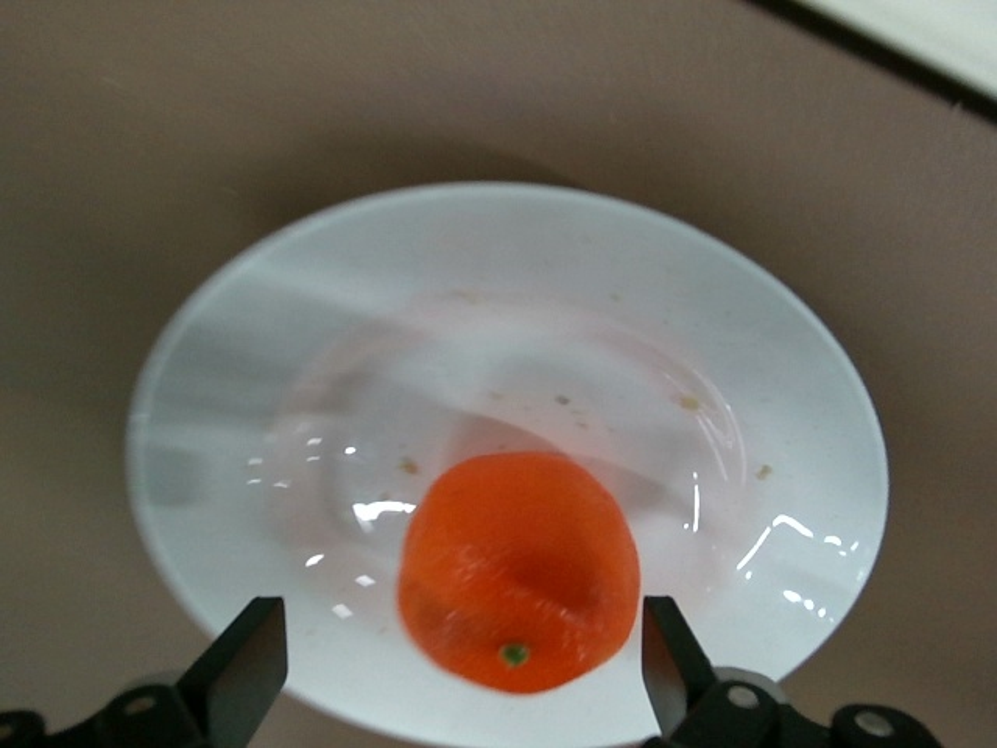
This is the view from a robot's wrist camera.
the orange width across: 7.4 cm
the plate distance from lens: 17.7 cm
